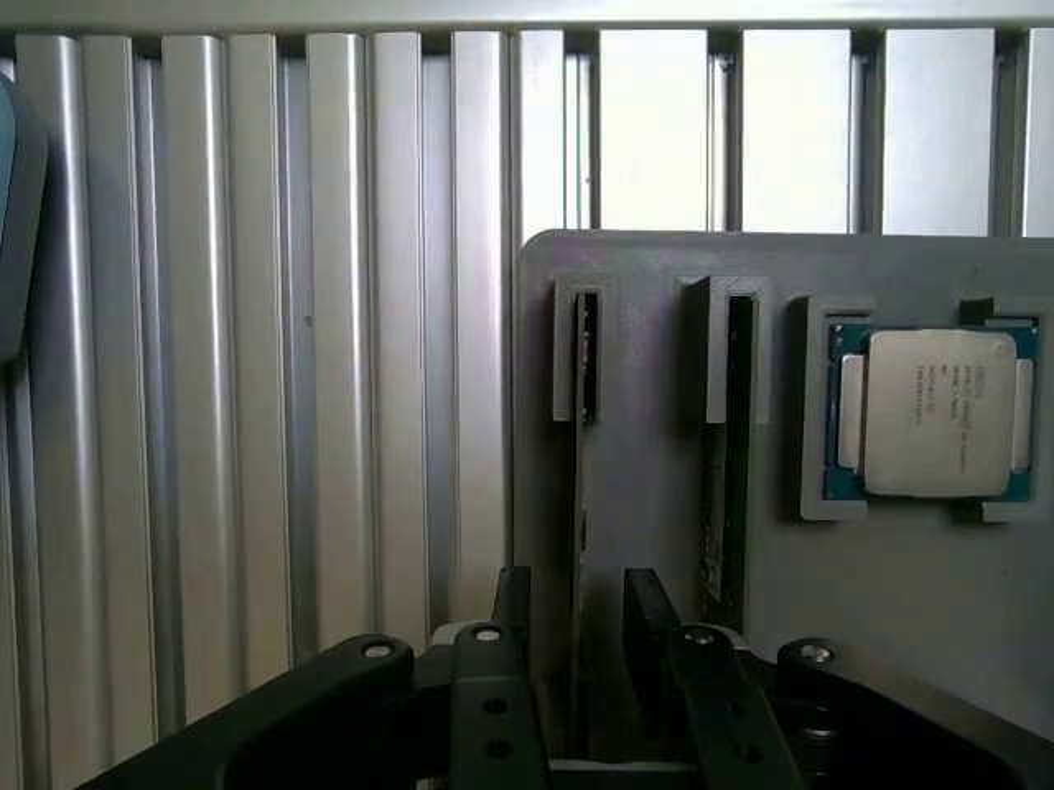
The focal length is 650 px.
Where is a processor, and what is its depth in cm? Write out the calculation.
Pixel: (932, 412)
Endpoints: (828, 410), (1029, 414)
Size in pixels = √((1029 − 828)² + (414 − 410)²) = 201 px
Real size ≈ 5.1 cm
Depth = focal length × real size ÷ size in pixels = 650 × 5.1 ÷ 201 = 16.5 cm
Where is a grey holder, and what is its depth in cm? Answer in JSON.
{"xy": [651, 478], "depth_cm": 17.7}
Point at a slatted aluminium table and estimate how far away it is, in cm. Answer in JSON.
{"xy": [328, 328], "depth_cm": 18.4}
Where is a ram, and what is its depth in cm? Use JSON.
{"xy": [582, 494], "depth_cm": 16.5}
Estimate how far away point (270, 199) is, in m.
0.183
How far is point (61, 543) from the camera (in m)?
0.187
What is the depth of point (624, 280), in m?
0.175
